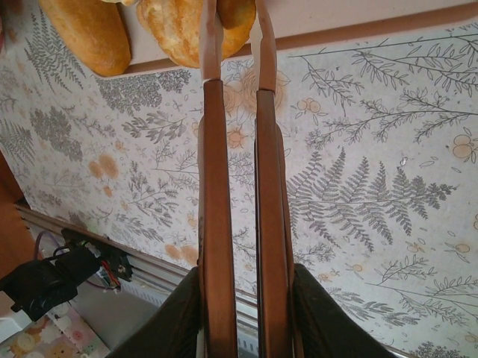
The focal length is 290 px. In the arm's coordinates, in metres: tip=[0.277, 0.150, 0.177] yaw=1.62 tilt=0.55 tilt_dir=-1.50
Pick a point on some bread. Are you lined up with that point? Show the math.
Bread: at (90, 26)
Spot straight below the gripper: (357, 134)
Offset right in the image ≈ -0.227 m
Offset up in the image ≈ 0.080 m
Image right, in the arm's axes = (cos(yaw), sin(yaw)) = (cos(1.62), sin(1.62)) = (-0.049, 0.999)
Image up, in the arm's axes = (-sin(yaw), cos(yaw)) = (-0.999, -0.049)
Move = offset right × image right + offset up × image up = -0.227 × (-0.049, 0.999) + 0.080 × (-0.999, -0.049) = (-0.069, -0.231) m
Target = tip + move = (0.277, 0.150) + (-0.069, -0.231) = (0.208, -0.081) m
Length of the move = √((-0.069)² + (-0.231)²) = 0.241 m
Lined up (within 0.02 m)? 0.241 ≥ 0.02, so no
